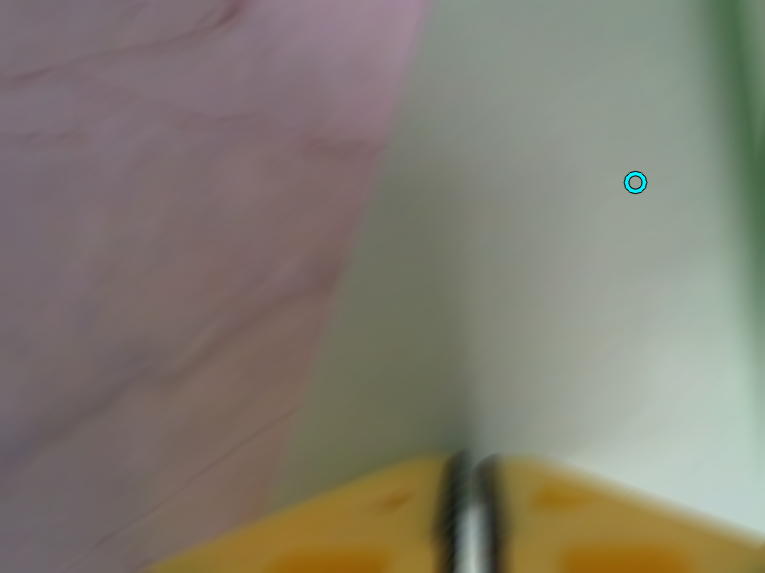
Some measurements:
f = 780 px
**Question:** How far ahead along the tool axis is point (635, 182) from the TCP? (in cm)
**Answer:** 1.3 cm

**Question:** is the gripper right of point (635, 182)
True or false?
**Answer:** False

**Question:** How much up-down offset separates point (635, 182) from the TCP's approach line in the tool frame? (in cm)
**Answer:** 3.6 cm up

